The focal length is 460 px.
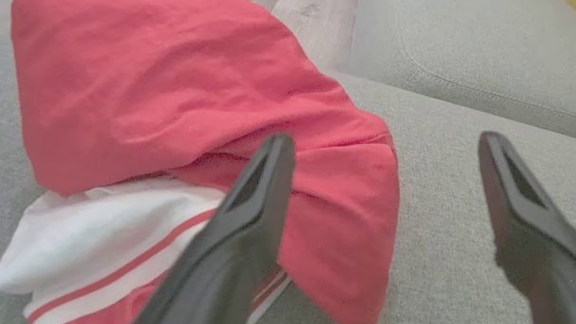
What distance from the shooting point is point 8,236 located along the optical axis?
0.821 feet

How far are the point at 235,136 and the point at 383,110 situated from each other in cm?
23.0

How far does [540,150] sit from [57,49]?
378 mm

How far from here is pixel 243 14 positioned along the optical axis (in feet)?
0.781

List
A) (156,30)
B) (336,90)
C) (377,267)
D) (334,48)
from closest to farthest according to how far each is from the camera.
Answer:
(377,267)
(156,30)
(336,90)
(334,48)

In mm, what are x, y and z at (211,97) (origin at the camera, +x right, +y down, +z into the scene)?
(-34, -30, 218)

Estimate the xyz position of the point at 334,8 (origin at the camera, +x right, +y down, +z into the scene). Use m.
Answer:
(0.162, -0.557, 1.623)

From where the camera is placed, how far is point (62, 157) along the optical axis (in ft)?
0.723

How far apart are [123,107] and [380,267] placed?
12.6cm

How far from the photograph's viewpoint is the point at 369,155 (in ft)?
0.636

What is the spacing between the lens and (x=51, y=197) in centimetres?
24.8

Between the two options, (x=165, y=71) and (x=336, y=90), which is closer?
(x=165, y=71)

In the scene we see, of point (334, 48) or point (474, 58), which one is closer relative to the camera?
point (474, 58)

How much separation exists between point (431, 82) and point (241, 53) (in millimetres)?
422

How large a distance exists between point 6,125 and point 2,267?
13.1 centimetres

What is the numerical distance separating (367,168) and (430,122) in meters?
0.223

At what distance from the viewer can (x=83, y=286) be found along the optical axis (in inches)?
8.17

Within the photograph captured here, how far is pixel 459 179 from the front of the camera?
0.334m

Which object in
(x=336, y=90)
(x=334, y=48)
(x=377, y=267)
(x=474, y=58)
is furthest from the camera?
(x=334, y=48)

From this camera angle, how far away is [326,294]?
0.198 metres

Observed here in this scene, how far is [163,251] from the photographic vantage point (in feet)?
0.654

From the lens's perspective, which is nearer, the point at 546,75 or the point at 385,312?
the point at 385,312

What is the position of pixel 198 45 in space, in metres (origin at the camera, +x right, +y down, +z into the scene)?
(-0.041, -0.054, 0.220)
